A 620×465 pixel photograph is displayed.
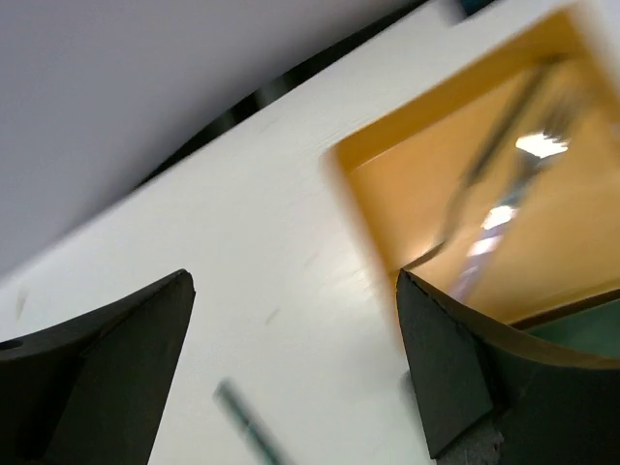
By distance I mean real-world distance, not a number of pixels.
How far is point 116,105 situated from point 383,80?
245 millimetres

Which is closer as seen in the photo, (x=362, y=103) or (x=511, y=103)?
(x=511, y=103)

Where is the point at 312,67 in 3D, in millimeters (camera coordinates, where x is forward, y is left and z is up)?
(387, -2, 175)

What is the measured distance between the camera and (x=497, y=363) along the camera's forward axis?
72 mm

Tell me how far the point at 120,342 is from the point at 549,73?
0.337m

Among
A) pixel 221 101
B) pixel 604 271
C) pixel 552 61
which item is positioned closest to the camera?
pixel 604 271

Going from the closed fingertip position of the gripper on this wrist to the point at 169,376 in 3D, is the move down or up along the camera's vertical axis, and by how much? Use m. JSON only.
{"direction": "down", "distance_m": 0.030}

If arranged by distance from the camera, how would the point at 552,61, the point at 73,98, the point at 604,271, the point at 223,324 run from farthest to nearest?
the point at 223,324
the point at 73,98
the point at 552,61
the point at 604,271

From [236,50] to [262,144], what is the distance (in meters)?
0.100

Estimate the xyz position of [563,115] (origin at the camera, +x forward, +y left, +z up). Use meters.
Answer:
(0.281, -0.190, 0.092)

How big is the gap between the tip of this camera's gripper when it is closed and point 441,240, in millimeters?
202

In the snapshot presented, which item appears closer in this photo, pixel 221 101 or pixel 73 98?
pixel 73 98

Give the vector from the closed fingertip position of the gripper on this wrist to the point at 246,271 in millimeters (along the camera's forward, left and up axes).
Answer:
(258, 62, -19)

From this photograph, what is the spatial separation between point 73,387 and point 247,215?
34.2 cm

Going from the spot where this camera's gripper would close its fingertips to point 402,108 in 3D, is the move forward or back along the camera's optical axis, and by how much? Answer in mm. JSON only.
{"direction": "forward", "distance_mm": 155}

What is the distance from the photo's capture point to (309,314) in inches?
14.63

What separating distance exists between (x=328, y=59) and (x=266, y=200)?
15.5cm

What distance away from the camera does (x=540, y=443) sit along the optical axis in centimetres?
6.2

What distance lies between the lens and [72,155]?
37.8 centimetres

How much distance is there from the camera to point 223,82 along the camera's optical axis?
366 mm

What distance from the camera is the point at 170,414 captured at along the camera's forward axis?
1.452ft

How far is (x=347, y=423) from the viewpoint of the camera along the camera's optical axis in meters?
0.347

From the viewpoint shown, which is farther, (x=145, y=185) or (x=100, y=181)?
(x=145, y=185)

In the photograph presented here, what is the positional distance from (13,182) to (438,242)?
0.417 meters

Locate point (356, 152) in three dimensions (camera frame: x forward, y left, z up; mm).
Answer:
(332, -41, 75)

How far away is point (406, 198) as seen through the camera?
0.331 metres

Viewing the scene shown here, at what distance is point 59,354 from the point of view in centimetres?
7.1
